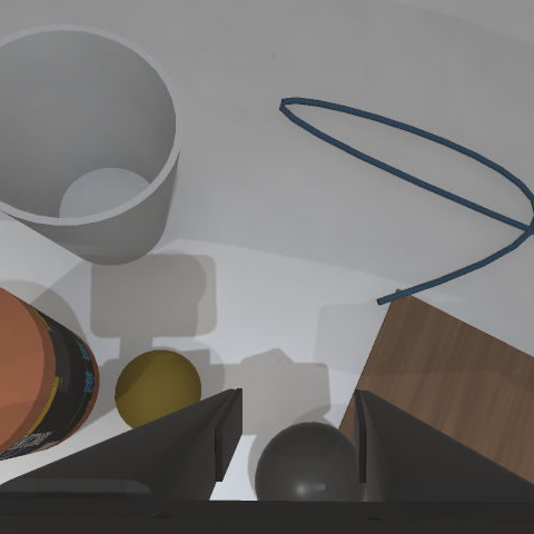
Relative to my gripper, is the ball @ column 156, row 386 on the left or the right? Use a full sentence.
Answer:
Relative to the end effector, the ball @ column 156, row 386 falls on the left.
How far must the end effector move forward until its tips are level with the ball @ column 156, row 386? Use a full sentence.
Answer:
For the fingertips to be even with the ball @ column 156, row 386, the arm must advance 93 mm.
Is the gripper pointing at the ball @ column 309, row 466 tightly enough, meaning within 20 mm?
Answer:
nope
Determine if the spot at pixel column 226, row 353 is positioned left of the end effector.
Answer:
yep
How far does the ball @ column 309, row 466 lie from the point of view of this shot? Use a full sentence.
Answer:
From the lens, the ball @ column 309, row 466 is about 256 mm away.
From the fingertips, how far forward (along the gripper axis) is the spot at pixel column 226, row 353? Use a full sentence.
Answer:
To be level with the spot at pixel column 226, row 353, the gripper must still advance 147 mm.
